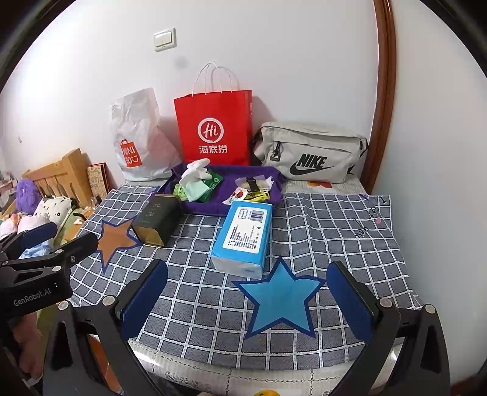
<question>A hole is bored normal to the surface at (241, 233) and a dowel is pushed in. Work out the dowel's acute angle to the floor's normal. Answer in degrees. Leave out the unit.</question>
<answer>1</answer>
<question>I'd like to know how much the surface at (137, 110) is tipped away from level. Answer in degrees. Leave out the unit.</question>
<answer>85</answer>
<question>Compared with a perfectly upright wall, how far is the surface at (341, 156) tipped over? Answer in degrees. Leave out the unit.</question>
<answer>27</answer>
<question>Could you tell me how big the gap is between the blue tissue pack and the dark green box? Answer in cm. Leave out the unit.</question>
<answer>12.7</answer>
